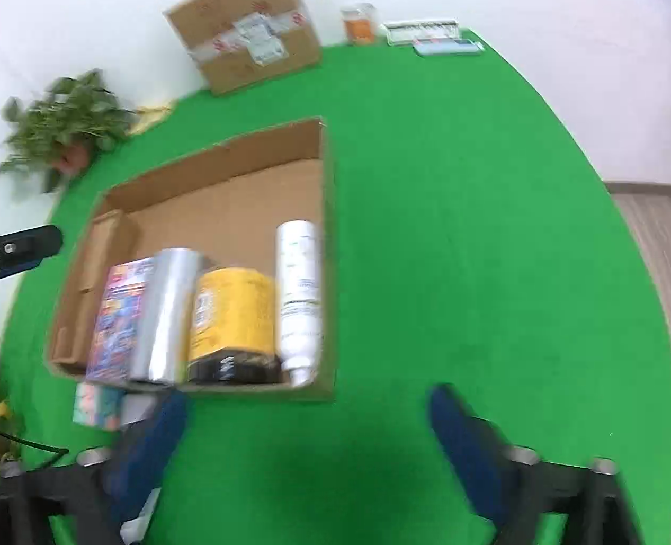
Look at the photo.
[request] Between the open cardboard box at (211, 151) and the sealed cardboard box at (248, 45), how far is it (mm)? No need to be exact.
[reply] 377 mm.
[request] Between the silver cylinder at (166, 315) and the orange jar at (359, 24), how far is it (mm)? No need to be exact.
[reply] 742 mm.
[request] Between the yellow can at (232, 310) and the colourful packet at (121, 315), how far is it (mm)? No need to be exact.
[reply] 186 mm.
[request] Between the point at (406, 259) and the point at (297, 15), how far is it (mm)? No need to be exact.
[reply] 593 mm.
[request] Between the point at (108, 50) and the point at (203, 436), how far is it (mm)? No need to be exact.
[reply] 944 mm.
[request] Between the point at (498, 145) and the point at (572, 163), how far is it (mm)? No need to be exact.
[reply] 107 mm.
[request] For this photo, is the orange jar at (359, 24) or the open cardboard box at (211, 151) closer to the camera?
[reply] The open cardboard box.
